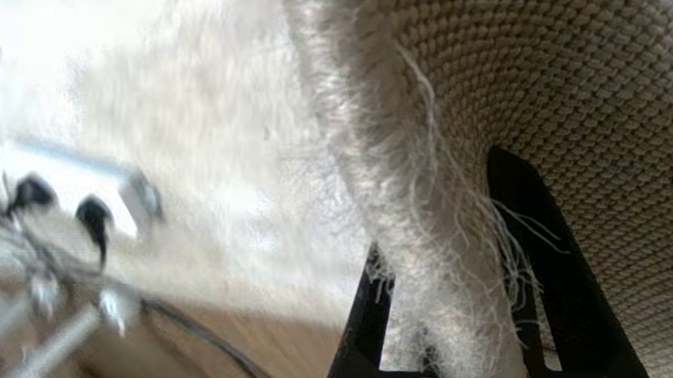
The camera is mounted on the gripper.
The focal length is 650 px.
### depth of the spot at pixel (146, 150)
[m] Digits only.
0.601

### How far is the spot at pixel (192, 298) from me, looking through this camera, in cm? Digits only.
78.0

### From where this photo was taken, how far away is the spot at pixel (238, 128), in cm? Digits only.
49.5

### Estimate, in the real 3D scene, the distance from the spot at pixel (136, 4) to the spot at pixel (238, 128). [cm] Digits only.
10.9

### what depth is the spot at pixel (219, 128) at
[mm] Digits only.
509

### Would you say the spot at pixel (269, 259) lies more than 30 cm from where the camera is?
Yes

